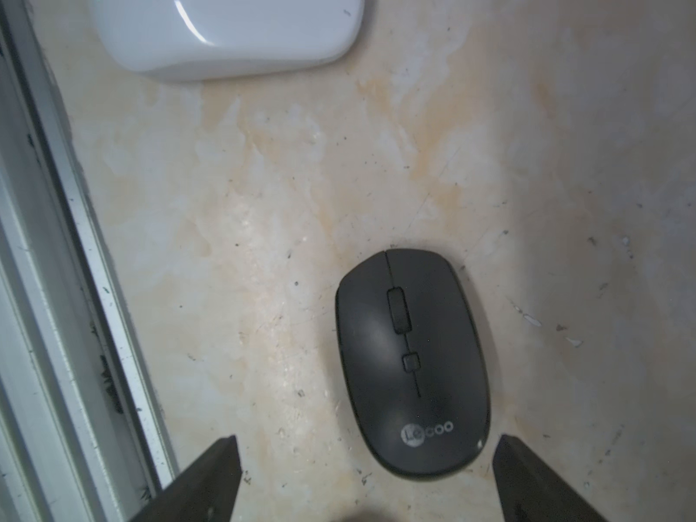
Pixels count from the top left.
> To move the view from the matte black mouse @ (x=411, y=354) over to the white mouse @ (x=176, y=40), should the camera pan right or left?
Left
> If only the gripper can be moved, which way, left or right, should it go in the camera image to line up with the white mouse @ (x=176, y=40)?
Left
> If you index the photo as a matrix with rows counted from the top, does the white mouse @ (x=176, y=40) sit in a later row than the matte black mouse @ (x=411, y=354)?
No
